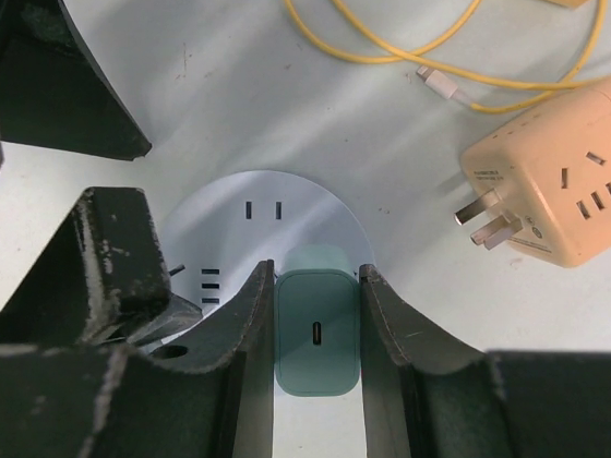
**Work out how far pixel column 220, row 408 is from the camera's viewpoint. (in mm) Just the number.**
62

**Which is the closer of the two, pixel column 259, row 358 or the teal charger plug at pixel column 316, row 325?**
pixel column 259, row 358

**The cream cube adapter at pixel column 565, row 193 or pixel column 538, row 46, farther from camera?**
pixel column 538, row 46

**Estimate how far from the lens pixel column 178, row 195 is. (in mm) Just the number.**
210

